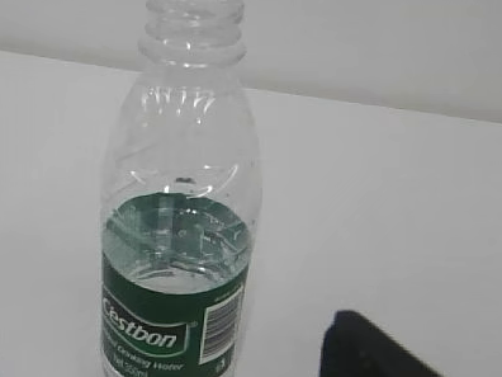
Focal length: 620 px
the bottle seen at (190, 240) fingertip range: 0.09 m
